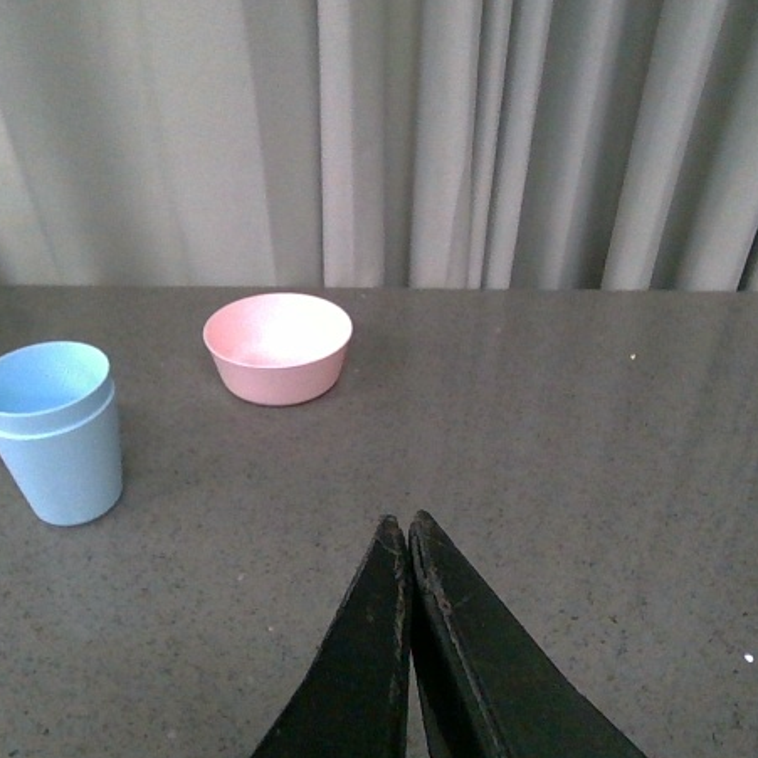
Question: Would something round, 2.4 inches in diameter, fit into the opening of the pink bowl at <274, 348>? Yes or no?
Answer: Yes

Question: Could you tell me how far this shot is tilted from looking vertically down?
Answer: Around 57°

